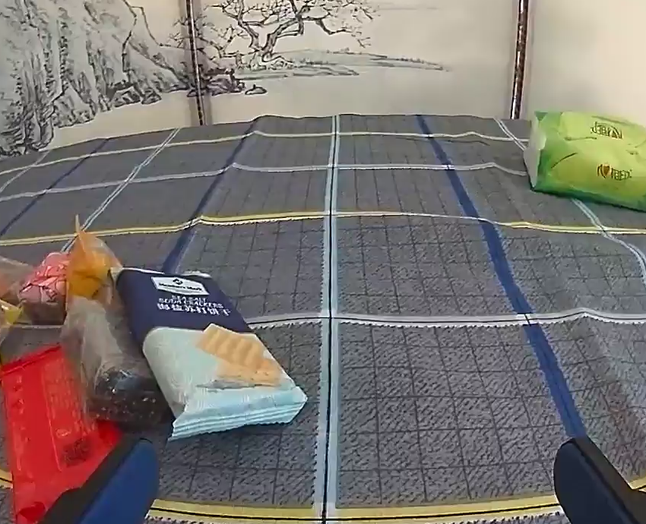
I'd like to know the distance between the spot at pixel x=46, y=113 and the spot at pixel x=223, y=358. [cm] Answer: 73.3 cm
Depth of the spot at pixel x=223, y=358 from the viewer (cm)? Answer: 18.5 cm
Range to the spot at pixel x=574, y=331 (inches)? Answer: 8.6 in
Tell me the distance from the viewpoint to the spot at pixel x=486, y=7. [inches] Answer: 23.3 in
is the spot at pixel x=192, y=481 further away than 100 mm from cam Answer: Yes
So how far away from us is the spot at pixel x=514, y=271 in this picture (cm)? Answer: 26.9 cm
